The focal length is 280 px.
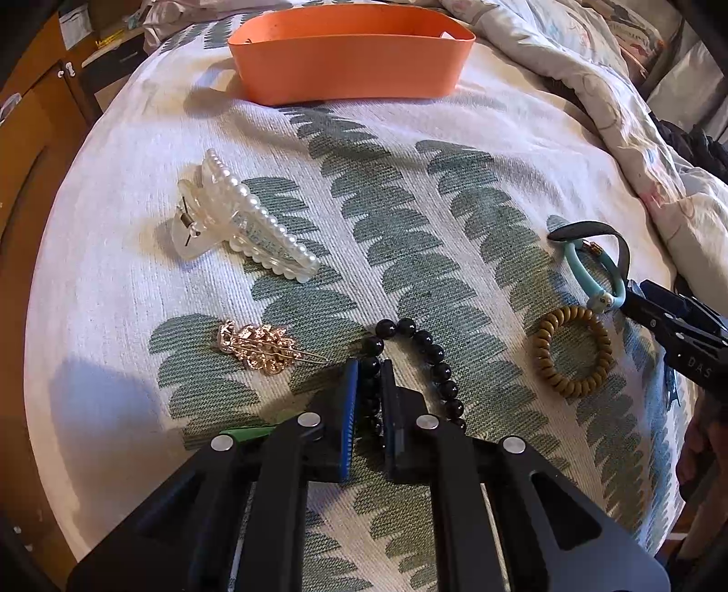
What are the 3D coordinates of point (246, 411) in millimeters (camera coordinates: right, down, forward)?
(-54, 52, 111)

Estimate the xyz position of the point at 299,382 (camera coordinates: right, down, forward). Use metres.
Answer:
(-0.030, 0.039, 0.120)

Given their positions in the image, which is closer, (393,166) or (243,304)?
(243,304)

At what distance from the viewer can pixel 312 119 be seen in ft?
0.541

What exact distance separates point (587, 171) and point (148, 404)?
0.390 m

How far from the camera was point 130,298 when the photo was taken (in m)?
0.112

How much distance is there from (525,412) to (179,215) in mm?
203

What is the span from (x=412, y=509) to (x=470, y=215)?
0.546ft

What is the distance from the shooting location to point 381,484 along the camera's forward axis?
0.350 ft

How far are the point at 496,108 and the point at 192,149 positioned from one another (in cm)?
27.4

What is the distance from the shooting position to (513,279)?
0.149 metres

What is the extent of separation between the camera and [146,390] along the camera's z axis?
10.1 cm

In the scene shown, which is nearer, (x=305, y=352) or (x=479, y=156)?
(x=305, y=352)

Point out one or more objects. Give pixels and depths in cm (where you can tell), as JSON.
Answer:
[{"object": "tan spiral hair tie", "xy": [570, 350]}, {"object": "orange bin", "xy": [350, 49]}, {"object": "gold leaf hair pin", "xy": [259, 348], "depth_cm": 12.0}, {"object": "black bead bracelet", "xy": [432, 359]}]

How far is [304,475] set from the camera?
0.199 ft

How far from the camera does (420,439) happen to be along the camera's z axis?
0.073 metres

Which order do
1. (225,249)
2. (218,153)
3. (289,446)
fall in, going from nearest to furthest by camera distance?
1. (289,446)
2. (225,249)
3. (218,153)

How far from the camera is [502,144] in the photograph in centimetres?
17.9
